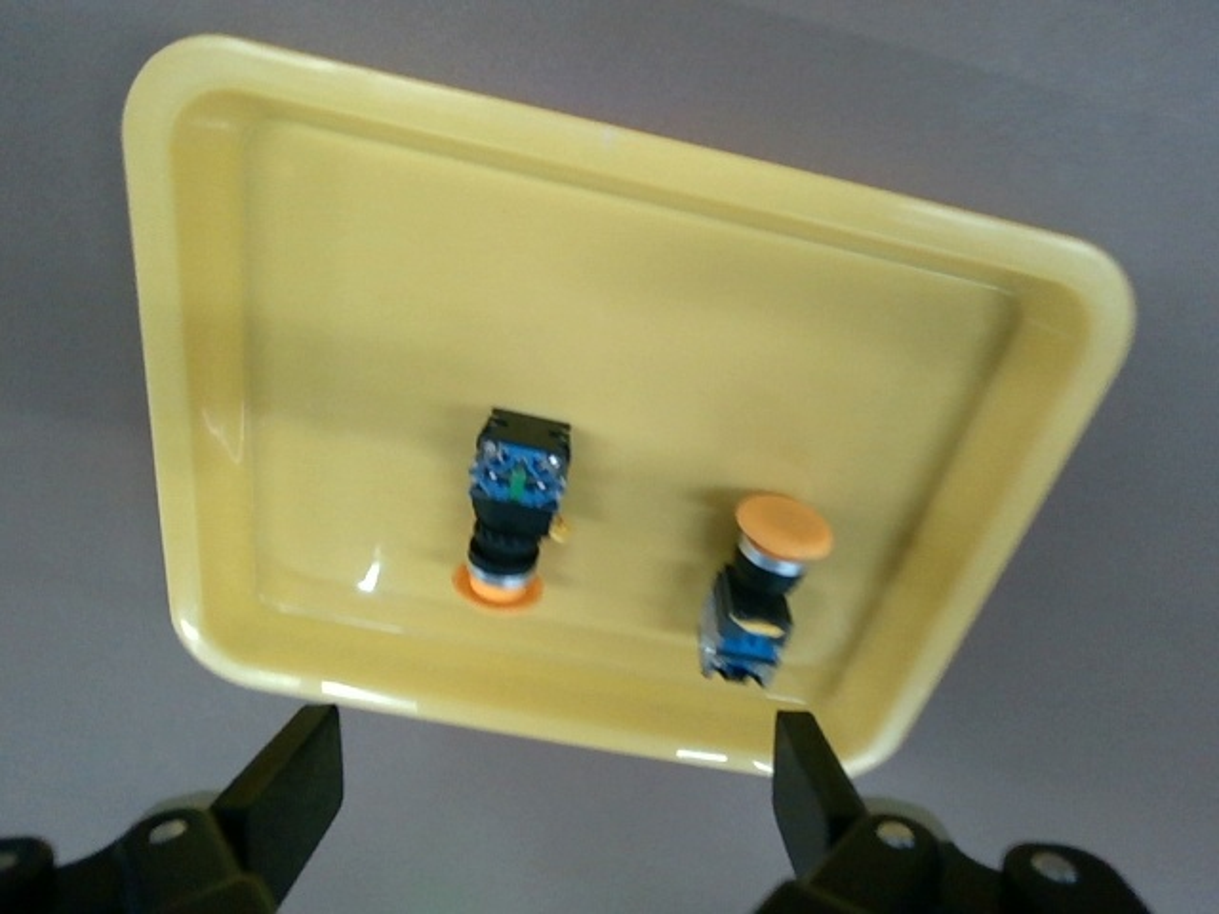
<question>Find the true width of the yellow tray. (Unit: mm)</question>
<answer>about 331 millimetres</answer>
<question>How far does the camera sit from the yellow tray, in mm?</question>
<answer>about 269 millimetres</answer>
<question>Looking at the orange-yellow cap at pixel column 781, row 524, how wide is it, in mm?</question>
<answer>about 40 millimetres</answer>
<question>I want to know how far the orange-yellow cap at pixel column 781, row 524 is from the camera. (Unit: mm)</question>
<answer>about 293 millimetres</answer>
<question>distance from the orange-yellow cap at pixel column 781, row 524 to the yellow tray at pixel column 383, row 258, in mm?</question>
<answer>about 182 millimetres</answer>
